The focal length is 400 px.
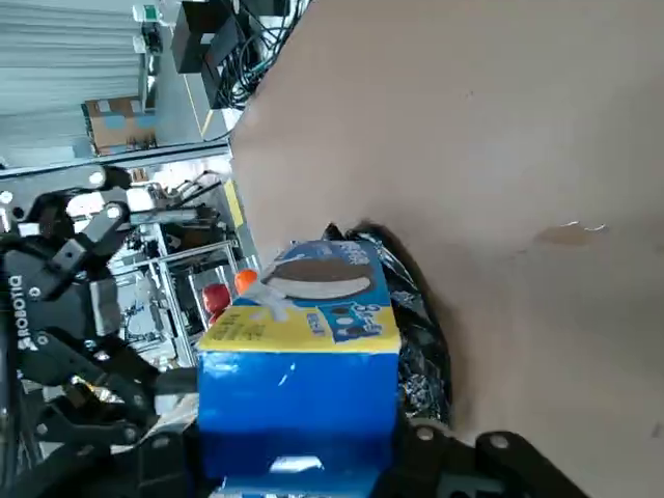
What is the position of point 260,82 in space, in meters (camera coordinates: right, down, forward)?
(-0.174, -0.405, 0.963)

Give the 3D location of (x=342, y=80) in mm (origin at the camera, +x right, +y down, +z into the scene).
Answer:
(16, -289, 678)

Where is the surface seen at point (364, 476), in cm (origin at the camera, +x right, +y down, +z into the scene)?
(0.9, 6.6, 11.7)

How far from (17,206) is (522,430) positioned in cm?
58.7

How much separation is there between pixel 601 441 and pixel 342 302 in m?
0.450

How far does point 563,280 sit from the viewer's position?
42.9 cm

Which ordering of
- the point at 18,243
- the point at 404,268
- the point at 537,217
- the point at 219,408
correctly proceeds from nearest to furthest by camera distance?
the point at 219,408 → the point at 18,243 → the point at 537,217 → the point at 404,268

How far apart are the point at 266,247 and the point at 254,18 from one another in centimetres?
60.6

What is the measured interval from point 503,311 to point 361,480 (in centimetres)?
44.4

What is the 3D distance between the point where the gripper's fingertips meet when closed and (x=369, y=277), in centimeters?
5.9

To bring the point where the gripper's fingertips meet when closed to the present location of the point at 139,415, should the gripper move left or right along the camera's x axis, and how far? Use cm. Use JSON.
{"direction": "left", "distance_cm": 10.2}

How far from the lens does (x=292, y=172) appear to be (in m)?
0.938

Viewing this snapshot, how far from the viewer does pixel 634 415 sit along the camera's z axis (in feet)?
1.313

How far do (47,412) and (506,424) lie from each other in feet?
1.767

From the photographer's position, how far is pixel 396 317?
600 millimetres

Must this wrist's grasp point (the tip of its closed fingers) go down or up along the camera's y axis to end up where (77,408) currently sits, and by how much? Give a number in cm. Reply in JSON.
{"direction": "down", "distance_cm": 3.6}

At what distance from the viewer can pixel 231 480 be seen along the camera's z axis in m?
0.118

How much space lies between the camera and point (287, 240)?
3.460 ft

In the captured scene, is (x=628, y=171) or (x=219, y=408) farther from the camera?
(x=628, y=171)

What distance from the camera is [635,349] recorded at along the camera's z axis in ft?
1.259

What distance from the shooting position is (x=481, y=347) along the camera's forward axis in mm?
555

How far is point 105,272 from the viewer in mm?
237

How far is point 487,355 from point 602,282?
201 mm

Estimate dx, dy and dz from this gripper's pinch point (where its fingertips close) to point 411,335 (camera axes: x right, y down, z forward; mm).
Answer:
(124, 71, 441)

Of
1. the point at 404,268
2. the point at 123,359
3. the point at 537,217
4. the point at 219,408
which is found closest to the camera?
the point at 219,408

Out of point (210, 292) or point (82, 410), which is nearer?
point (82, 410)

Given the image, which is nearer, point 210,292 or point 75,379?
point 75,379
